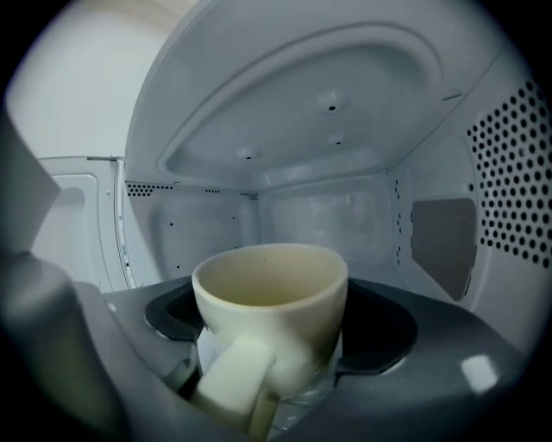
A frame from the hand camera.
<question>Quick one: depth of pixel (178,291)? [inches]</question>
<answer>2.4 in.</answer>
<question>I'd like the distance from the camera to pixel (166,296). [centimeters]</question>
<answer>5.3 cm.</answer>
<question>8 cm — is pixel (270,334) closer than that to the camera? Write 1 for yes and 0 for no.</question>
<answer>1</answer>
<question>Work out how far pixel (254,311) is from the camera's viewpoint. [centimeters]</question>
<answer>4.8 cm.</answer>
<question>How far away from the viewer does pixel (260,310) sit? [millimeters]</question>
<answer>49 mm.</answer>
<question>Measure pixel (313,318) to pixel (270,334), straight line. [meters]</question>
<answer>0.022 m.</answer>
